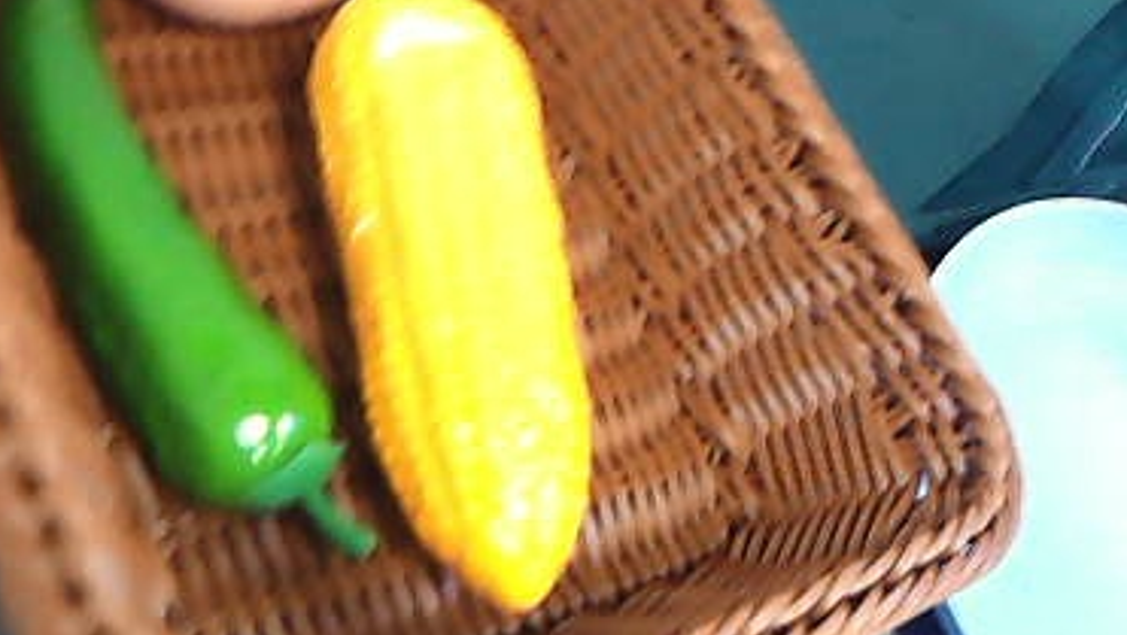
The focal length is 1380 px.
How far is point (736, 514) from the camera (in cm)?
32.9
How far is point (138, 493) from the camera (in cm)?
26.8
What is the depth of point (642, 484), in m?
0.322
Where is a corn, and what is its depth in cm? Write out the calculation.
Position in the image: (423, 77)
Edges: (352, 316), (570, 274)
Span in the image = √((570 − 352)² + (316 − 274)²) = 222 px
True span ≈ 4.4 cm
Distance from the camera = focal length × true span / span in the image = 1380 × 4.4 / 222 = 27.4 cm
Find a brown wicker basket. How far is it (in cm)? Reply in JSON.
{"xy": [806, 478], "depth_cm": 32.3}
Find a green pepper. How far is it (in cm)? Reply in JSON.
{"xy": [226, 402], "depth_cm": 25.1}
